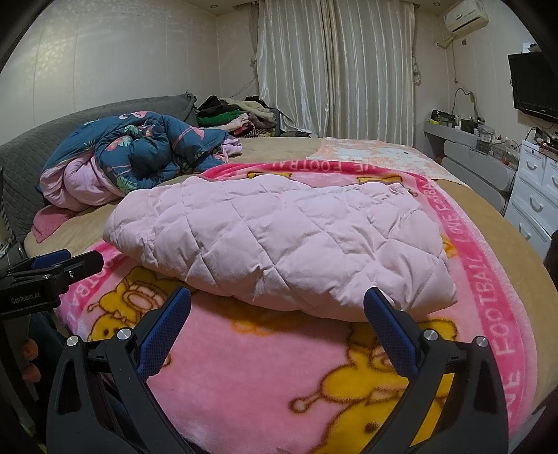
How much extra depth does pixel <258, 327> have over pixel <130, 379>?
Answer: Approximately 19.0 centimeters
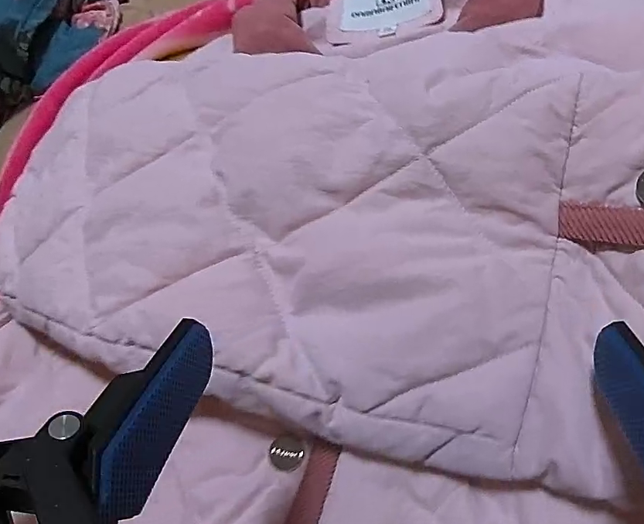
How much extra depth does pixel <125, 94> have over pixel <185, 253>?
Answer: Approximately 8.1 centimeters
